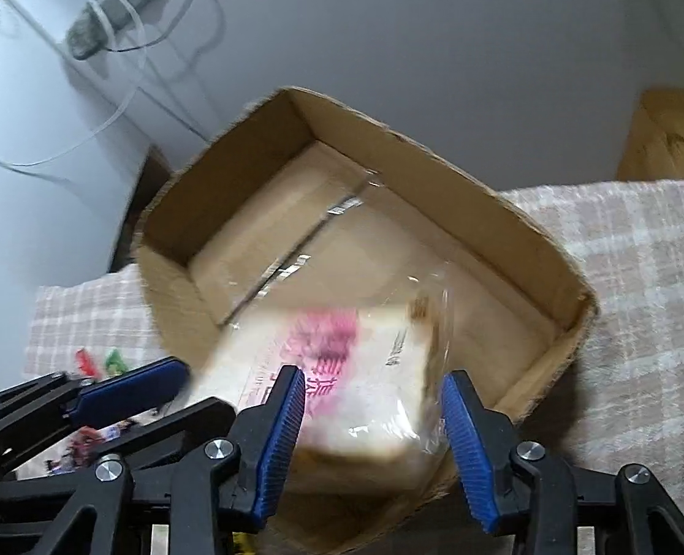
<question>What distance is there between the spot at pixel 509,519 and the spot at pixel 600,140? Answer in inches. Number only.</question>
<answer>30.9</answer>
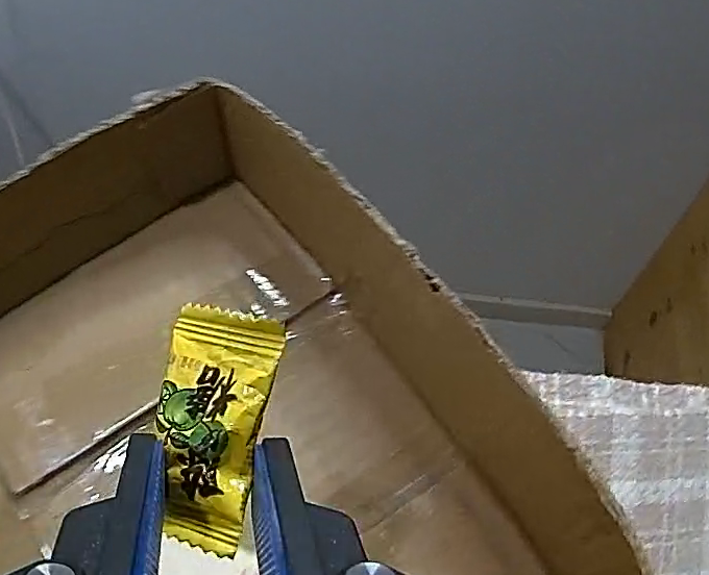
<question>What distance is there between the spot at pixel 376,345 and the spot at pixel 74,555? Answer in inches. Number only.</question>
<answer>6.9</answer>
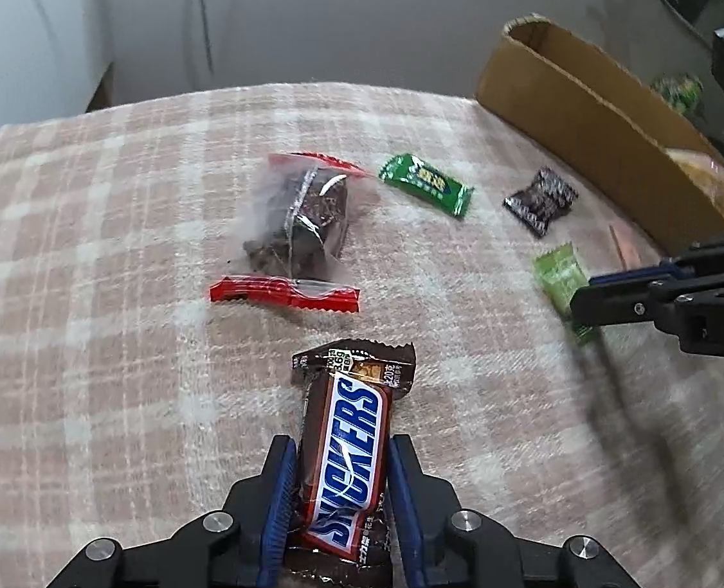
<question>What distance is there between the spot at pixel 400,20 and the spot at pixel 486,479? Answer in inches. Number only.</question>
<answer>25.6</answer>
